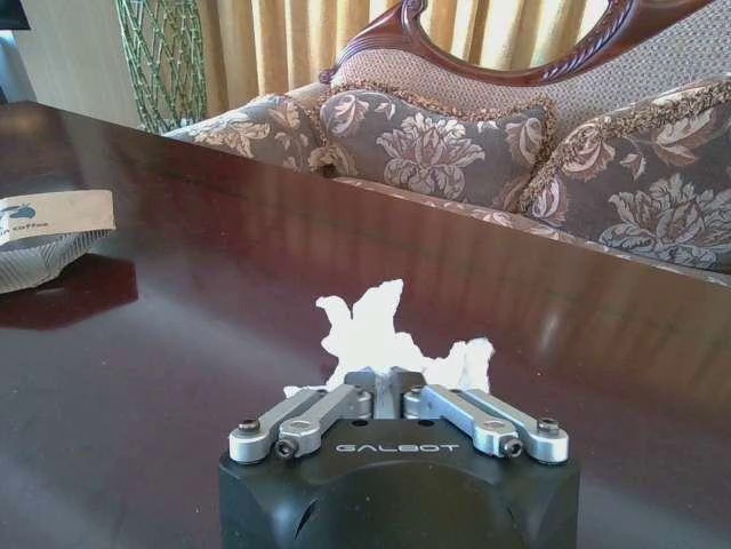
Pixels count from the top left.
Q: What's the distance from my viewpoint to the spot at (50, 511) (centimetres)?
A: 17.4 centimetres
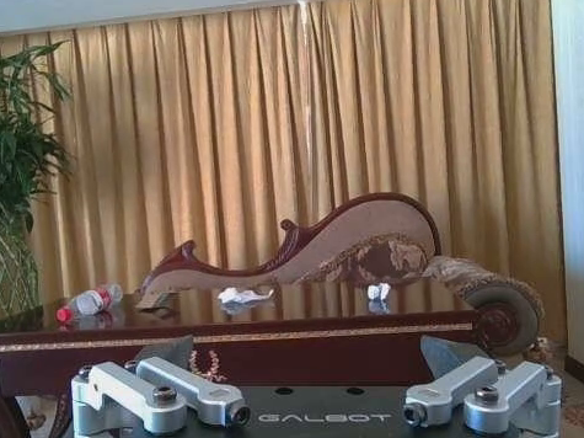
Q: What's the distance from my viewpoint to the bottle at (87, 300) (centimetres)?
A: 122.0 centimetres
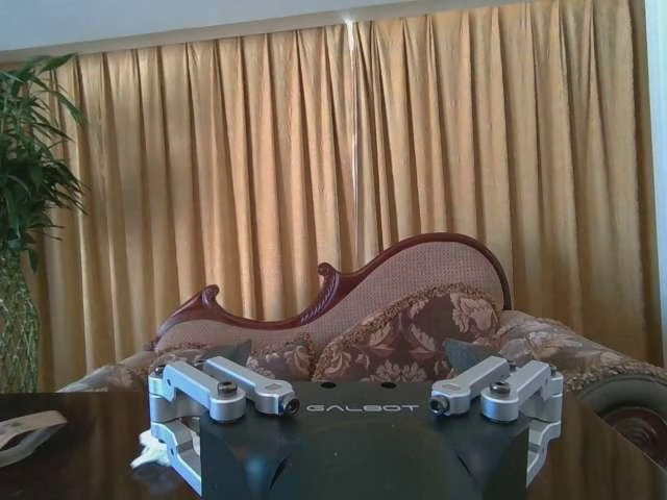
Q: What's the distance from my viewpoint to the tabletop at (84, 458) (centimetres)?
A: 51.2 centimetres
